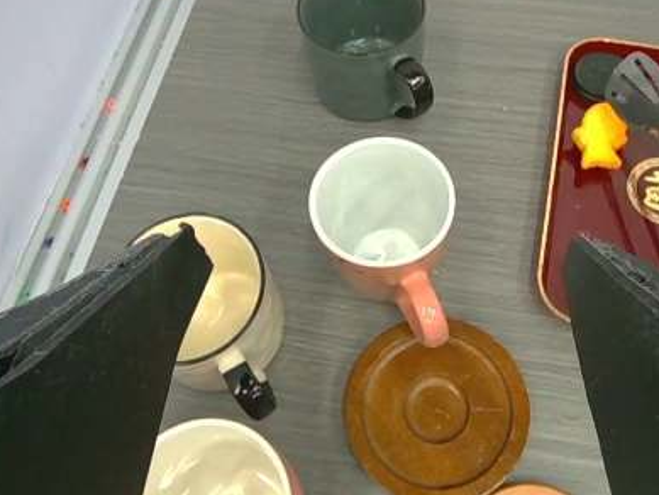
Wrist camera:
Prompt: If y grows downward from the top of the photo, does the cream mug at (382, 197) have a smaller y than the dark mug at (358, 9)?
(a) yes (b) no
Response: (b) no

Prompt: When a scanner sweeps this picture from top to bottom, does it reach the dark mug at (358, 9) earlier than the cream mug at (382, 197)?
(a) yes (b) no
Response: (a) yes

